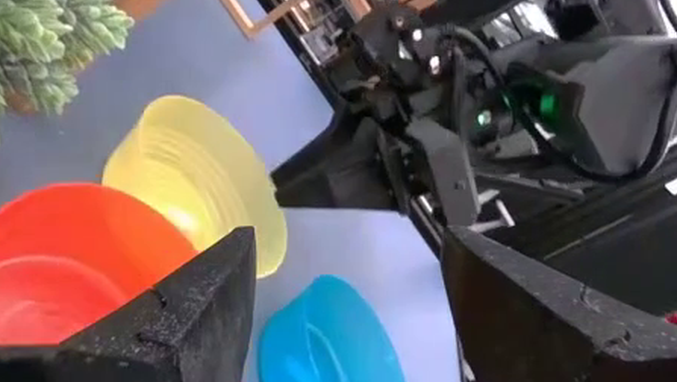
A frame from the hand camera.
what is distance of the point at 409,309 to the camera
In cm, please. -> 57.4
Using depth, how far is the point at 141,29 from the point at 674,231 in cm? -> 273.9
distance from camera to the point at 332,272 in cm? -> 44.5
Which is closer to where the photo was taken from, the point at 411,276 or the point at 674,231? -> point at 411,276
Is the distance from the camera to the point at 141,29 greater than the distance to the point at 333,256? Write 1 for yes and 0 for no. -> 0
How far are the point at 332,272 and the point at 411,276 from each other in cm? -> 21.5
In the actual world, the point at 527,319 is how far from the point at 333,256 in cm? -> 39.1
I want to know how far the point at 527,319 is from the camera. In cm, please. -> 7.6
